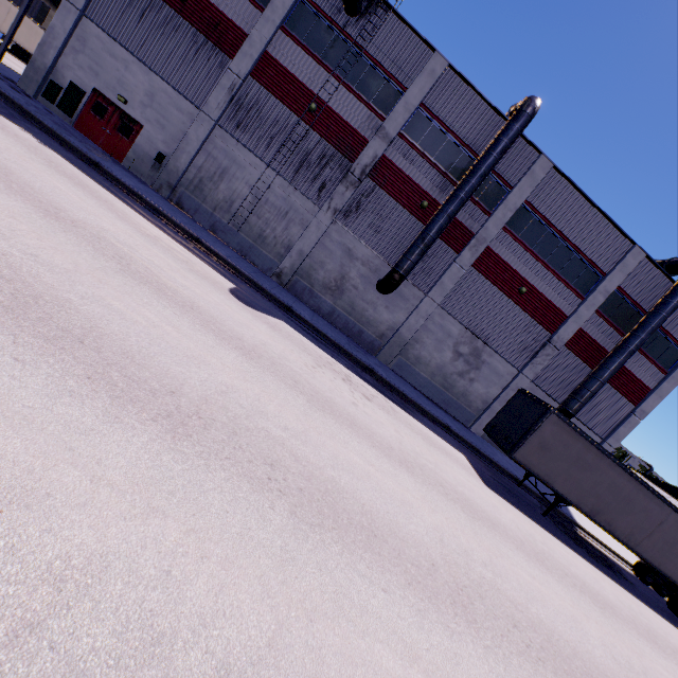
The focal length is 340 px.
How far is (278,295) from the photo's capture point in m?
16.5

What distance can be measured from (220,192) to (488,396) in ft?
67.5

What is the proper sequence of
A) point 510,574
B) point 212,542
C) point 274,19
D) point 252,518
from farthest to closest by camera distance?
point 274,19 > point 510,574 > point 252,518 > point 212,542

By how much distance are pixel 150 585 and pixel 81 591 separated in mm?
470

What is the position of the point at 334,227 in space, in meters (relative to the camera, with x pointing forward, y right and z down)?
(19.66, -0.28, -6.48)

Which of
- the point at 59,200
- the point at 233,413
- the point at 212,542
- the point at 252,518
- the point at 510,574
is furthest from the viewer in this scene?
the point at 59,200

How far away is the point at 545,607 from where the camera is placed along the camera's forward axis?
712 cm

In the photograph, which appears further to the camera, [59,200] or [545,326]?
[545,326]

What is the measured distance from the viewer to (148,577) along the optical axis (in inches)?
104

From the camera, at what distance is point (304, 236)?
64.0 ft

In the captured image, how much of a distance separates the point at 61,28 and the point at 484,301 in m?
26.8

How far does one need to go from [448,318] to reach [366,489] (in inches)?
651

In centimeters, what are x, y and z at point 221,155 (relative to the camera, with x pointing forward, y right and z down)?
(1869, -645, -1013)

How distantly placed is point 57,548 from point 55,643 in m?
0.60

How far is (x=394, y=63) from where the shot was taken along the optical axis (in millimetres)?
18078

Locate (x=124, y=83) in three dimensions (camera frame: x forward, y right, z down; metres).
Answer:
(17.84, -11.29, -13.47)

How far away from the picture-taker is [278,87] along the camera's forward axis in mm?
18125

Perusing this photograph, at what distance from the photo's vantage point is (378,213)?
64.3ft

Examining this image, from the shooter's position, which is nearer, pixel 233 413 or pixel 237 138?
pixel 233 413

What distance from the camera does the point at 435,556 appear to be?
5.89 meters

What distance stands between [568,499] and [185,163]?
2524 centimetres

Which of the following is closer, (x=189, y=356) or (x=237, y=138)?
(x=189, y=356)

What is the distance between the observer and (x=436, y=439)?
1420 cm
